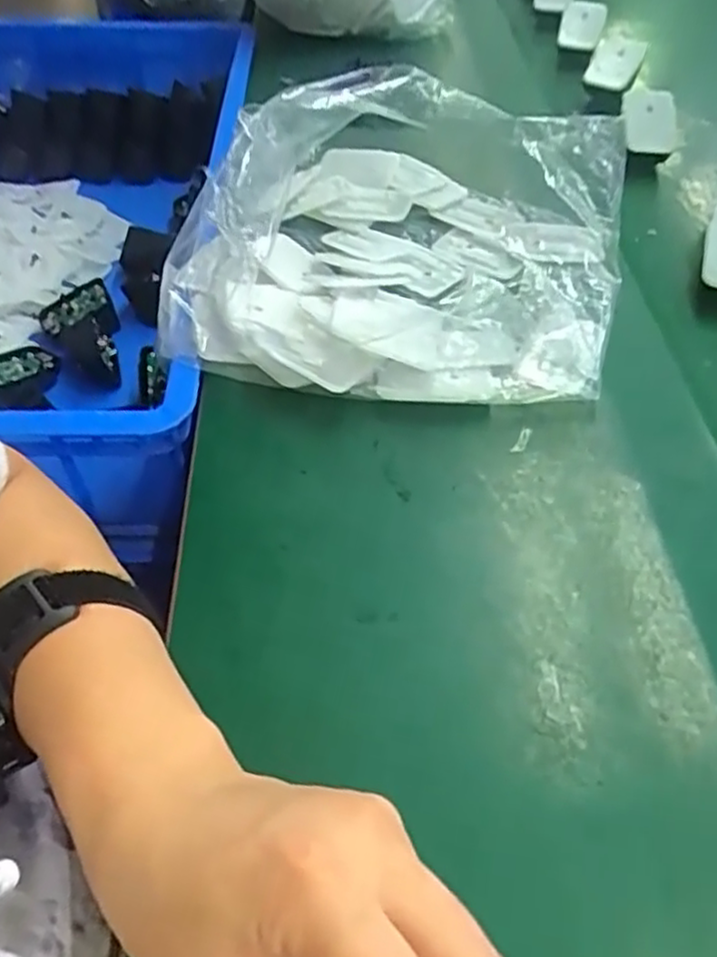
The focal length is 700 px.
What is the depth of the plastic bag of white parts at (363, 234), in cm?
47.1
